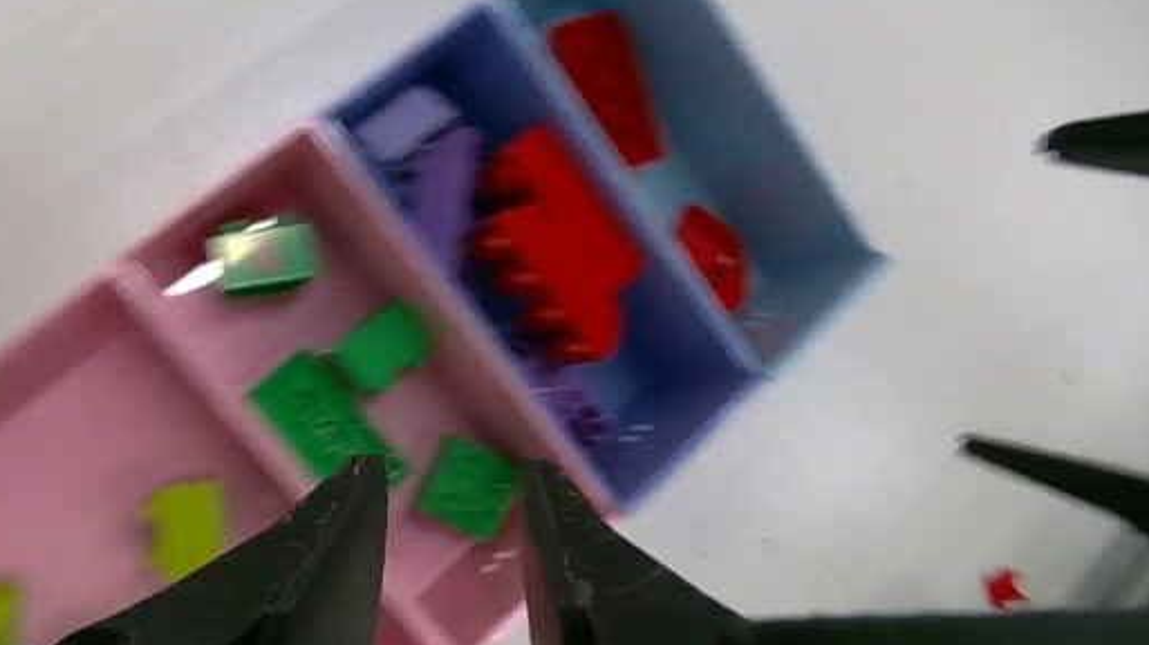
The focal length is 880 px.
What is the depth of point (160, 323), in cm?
27.0
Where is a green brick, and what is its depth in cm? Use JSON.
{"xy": [471, 484], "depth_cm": 33.6}
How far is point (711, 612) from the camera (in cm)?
8.0
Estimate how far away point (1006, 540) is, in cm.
45.3
